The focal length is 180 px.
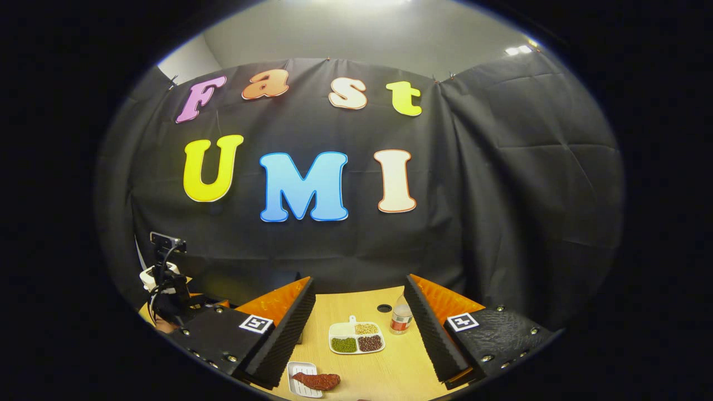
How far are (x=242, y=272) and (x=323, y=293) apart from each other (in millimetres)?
354

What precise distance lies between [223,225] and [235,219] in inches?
2.88

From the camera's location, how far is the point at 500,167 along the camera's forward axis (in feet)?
1.978

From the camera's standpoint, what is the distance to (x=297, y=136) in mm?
631

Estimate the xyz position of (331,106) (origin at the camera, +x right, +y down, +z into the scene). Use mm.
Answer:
(-113, -485, 661)

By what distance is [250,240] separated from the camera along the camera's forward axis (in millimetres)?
596

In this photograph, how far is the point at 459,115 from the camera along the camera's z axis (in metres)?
0.772

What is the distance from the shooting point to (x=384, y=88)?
740 millimetres

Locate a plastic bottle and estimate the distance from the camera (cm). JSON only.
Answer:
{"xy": [400, 317], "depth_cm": 37.9}

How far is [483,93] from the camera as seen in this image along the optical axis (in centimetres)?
59.3

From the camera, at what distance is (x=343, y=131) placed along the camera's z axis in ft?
2.235

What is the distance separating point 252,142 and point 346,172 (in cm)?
41.5

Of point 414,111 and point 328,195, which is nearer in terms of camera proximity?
point 328,195

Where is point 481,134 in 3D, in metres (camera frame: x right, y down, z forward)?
(0.613, -0.394, 0.663)

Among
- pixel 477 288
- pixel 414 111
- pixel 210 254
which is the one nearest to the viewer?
pixel 210 254

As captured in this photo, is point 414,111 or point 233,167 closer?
point 233,167

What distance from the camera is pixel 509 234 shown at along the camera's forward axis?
566 mm

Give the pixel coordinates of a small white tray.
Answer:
(298,372)

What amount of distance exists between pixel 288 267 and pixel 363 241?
0.323m
